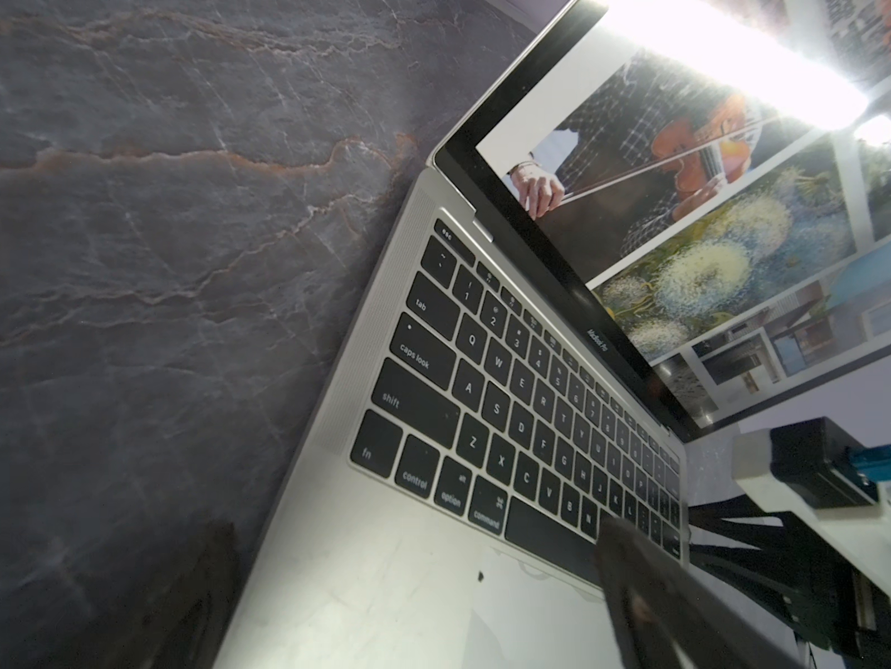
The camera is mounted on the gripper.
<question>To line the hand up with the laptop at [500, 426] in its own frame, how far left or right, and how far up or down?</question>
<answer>4.1 cm to the right; 2.2 cm down</answer>
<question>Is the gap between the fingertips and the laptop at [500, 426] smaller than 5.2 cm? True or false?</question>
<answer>false</answer>
